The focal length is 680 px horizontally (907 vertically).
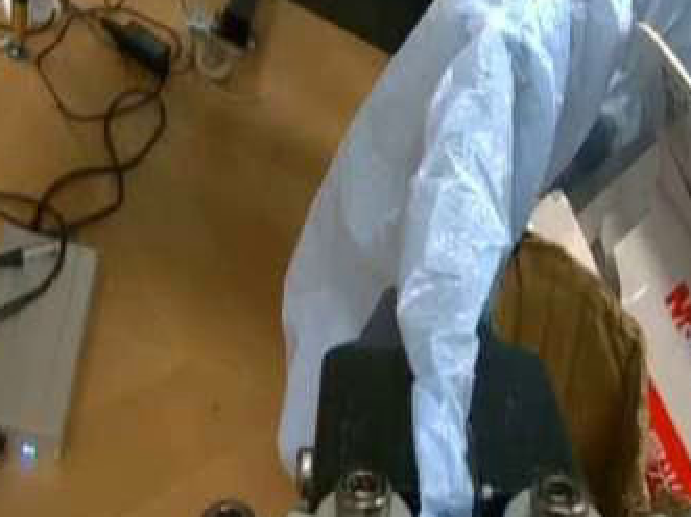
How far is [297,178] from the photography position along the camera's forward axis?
1.36 meters

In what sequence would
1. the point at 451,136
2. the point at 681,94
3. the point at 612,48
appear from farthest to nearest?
the point at 681,94, the point at 612,48, the point at 451,136

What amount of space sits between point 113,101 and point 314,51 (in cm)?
49.7

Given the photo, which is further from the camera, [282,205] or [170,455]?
[282,205]

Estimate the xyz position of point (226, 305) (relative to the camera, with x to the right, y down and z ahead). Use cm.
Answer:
(-19.9, 6.1, 113.5)

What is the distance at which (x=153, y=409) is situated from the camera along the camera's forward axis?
39.04 inches

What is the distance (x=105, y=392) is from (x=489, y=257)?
3.156ft

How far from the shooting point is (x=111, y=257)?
1.10 m

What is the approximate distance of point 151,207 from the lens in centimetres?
118.7

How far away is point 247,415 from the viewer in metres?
1.04

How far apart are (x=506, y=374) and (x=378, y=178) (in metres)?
0.05

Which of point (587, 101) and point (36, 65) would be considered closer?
point (587, 101)

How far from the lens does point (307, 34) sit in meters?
1.62

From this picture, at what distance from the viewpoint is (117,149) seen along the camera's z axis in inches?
48.30

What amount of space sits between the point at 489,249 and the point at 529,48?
3.1 centimetres

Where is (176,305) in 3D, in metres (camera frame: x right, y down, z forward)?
(-0.273, 0.059, 1.099)

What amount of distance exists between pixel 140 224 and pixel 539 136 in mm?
1104

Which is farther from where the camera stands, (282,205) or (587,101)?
(282,205)

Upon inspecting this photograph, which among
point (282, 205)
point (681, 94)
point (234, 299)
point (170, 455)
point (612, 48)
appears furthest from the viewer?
point (282, 205)

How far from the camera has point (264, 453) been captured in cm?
101.5

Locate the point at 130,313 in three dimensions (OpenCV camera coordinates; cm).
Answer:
(-33.6, 6.7, 106.2)

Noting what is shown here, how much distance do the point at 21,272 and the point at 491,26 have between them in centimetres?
99.5

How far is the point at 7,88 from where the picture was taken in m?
1.20
